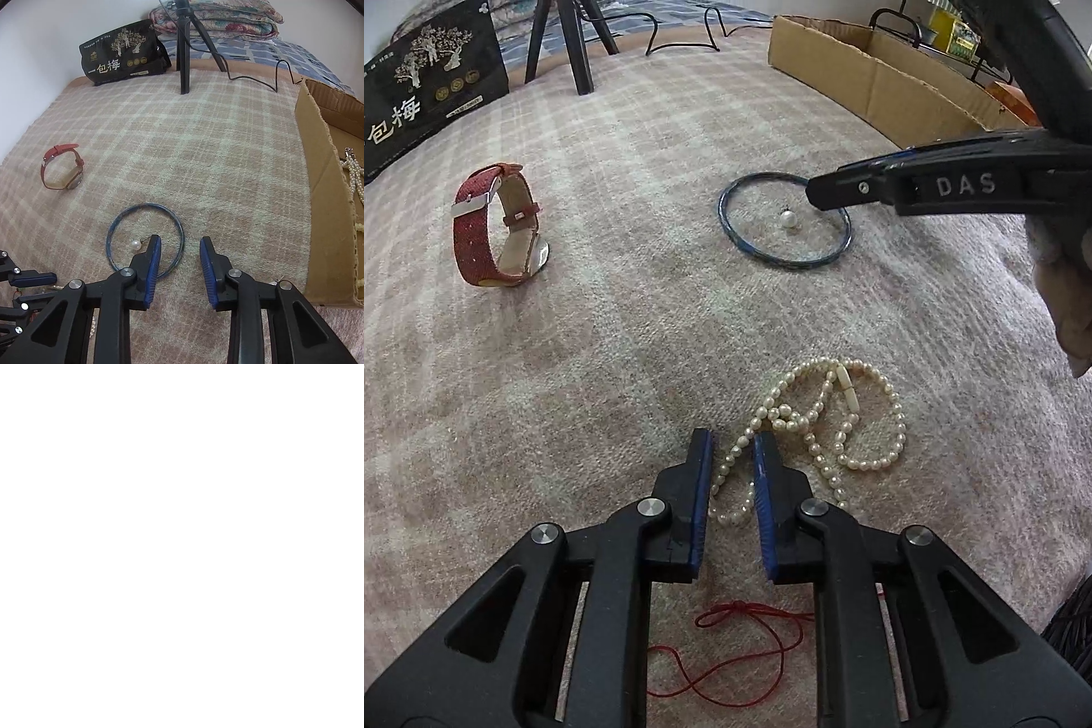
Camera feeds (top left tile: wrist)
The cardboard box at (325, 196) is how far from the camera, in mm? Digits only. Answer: 100
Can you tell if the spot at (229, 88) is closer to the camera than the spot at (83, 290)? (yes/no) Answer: no
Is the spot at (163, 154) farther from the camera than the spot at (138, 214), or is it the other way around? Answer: spot at (163, 154)
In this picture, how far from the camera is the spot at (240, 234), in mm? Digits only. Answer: 129
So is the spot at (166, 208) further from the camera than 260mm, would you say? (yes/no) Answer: no
